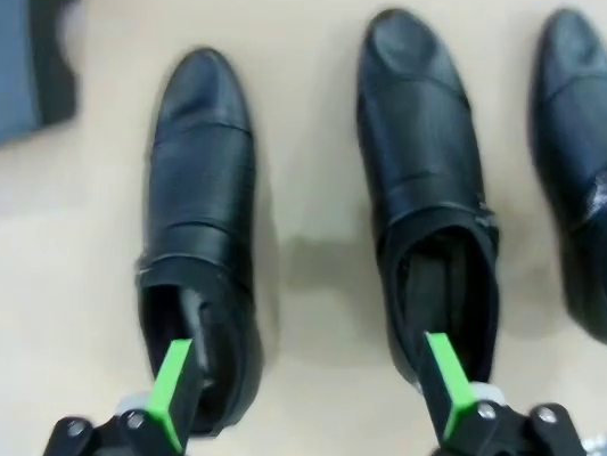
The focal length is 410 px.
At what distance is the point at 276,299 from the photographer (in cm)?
32.3

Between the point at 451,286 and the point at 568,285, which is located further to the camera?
the point at 568,285

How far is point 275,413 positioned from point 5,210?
12.79 inches

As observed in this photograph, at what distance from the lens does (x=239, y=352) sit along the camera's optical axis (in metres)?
0.24

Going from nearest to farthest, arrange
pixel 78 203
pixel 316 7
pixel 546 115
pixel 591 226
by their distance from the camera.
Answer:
pixel 591 226, pixel 546 115, pixel 316 7, pixel 78 203

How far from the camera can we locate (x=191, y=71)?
28.2cm

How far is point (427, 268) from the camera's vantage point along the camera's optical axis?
0.24 metres

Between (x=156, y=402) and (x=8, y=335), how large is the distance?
37.5 centimetres

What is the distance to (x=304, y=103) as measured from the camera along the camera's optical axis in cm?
30.7

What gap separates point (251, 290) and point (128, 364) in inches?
6.49

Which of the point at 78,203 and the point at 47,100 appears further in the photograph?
the point at 78,203

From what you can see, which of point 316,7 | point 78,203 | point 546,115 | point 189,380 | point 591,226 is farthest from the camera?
point 78,203

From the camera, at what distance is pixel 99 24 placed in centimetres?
31.2

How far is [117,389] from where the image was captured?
0.34m

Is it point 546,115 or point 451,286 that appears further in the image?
point 546,115

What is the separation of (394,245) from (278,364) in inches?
6.46

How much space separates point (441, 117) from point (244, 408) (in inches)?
9.09

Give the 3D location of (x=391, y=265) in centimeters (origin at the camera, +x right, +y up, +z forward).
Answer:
(4.8, -2.0, 22.3)

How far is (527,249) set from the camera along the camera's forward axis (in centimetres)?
30.3

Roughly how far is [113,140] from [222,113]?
115 millimetres

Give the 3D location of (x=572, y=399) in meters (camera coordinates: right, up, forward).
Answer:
(0.257, -0.164, 0.313)

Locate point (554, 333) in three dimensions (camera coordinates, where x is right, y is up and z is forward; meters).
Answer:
(0.219, -0.092, 0.308)

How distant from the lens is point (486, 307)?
0.23 metres
